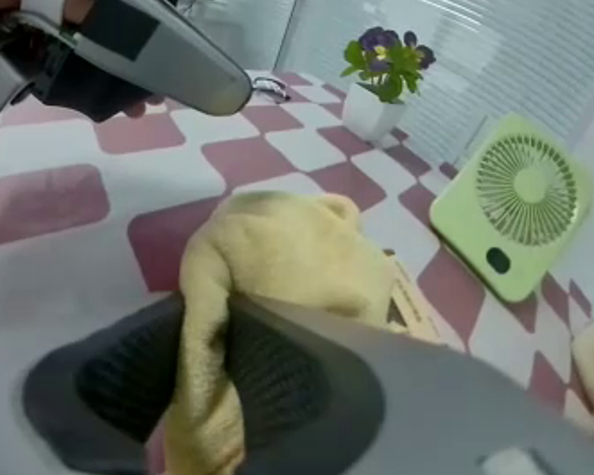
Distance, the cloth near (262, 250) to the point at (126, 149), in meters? 0.16 meters
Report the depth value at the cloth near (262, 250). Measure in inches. 5 inches
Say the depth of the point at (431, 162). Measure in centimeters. 42 centimeters
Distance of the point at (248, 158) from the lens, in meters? 0.24 meters
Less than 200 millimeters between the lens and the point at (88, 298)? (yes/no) yes
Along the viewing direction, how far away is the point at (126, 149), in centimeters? 18 centimeters
